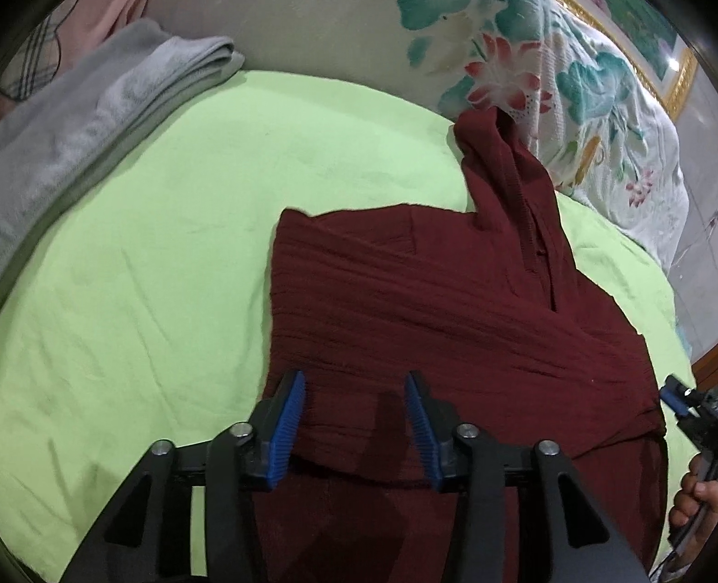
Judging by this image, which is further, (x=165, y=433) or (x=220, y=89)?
(x=220, y=89)

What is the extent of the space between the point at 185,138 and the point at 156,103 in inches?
2.81

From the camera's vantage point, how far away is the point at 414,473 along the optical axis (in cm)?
11.2

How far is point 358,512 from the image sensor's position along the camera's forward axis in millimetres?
99

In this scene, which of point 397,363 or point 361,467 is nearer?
point 361,467

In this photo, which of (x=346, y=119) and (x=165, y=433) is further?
(x=346, y=119)

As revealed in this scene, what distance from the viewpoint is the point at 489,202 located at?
0.876 feet

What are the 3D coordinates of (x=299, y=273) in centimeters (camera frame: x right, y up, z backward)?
(-3.3, 1.0, -15.3)

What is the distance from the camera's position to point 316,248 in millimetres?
164

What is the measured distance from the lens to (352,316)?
5.71 inches

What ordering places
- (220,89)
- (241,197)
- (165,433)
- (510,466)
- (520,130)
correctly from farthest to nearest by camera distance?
1. (520,130)
2. (220,89)
3. (241,197)
4. (165,433)
5. (510,466)

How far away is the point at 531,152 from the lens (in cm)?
38.4

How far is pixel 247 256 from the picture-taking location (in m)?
0.166

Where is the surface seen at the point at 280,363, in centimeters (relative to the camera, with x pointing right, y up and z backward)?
(-3.7, -3.4, -12.8)

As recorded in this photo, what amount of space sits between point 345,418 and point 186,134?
0.290 meters

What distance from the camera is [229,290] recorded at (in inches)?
5.91

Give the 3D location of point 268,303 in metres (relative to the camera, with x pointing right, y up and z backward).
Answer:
(-0.052, -0.006, -0.154)

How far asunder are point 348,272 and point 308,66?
0.368 m

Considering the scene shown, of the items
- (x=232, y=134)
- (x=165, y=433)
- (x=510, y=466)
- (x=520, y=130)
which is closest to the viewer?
(x=510, y=466)

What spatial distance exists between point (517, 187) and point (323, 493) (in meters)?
0.339

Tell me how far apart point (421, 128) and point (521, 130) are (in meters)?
0.196

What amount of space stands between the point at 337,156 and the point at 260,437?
244 mm

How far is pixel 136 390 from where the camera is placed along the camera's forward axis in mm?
102
